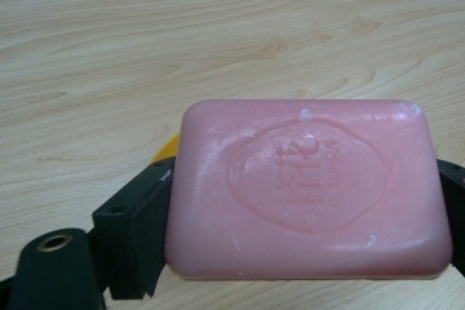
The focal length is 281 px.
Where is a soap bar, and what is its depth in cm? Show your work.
Position in the image: (309, 194)
Edge pixels: (172, 189), (441, 189)
Apparent size = 441 - 172 = 269 px
Actual size ~ 7.5 cm
Depth = focal length * actual size / apparent size = 281 * 7.5 / 269 = 7.8 cm
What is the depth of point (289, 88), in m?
0.27
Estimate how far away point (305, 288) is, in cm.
19.8
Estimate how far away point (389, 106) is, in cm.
8.6
